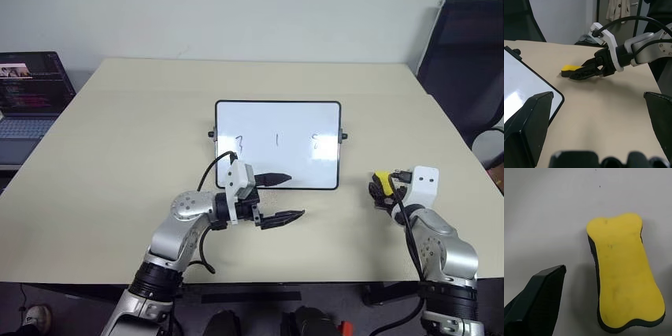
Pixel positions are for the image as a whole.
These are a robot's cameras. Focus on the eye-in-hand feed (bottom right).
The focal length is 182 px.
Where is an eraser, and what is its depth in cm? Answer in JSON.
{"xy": [624, 271], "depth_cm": 9.7}
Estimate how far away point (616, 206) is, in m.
0.14
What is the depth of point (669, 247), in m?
0.12
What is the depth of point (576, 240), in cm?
13.0
